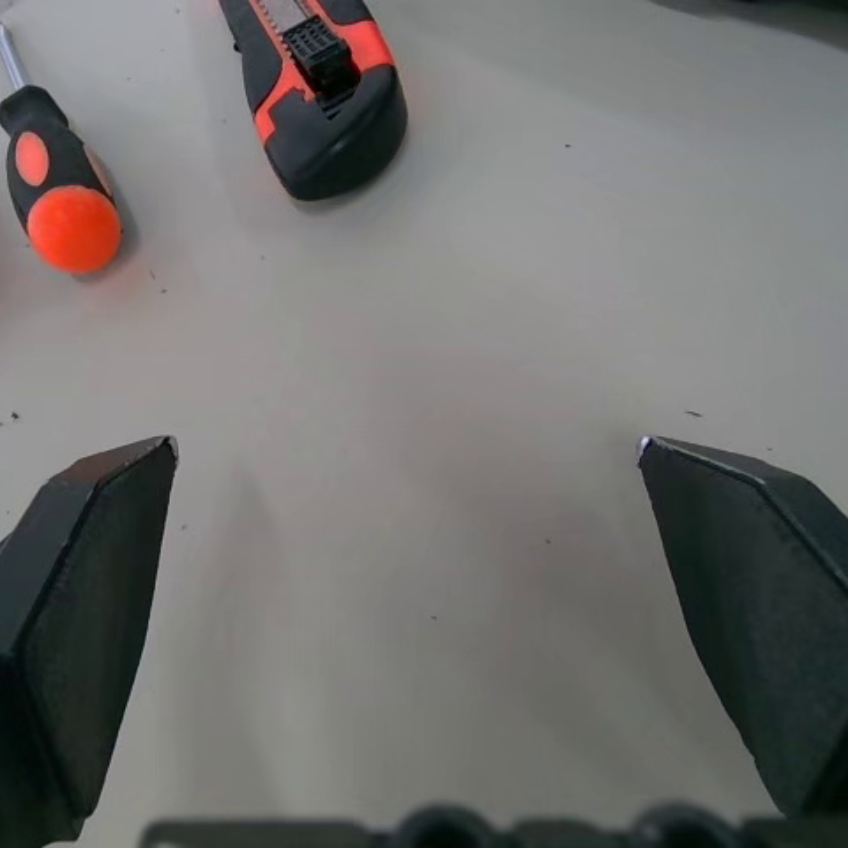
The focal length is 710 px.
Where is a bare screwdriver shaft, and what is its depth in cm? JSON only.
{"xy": [2, 36], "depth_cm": 26.3}
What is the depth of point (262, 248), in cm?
16.3
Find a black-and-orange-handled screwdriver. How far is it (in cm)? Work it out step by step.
Position in the image: (64, 204)
Edge pixels: (7, 166), (75, 132)
Apparent size = √((75 − 7)² + (166 − 132)²) = 76 px
Physical size ≈ 1.9 cm
Distance = focal length × physical size ÷ apparent size = 710 × 1.9 ÷ 76 = 17.8 cm
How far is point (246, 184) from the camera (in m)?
0.175
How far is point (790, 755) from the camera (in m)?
0.069
